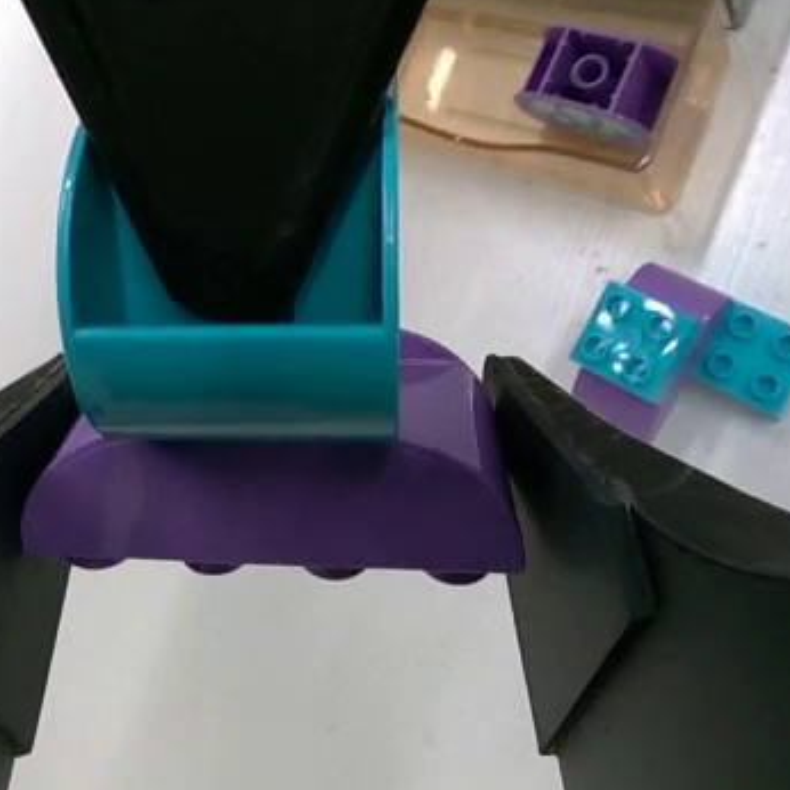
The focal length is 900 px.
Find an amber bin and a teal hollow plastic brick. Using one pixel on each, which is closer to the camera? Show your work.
Amber bin: at (482, 26), depth: about 42.5 cm
Teal hollow plastic brick: at (635, 343), depth: about 30.2 cm
Depths: 30.2 < 42.5
Closer to the camera: teal hollow plastic brick
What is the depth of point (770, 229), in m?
0.34
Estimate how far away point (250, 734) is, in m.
0.40
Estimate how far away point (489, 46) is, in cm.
42.0
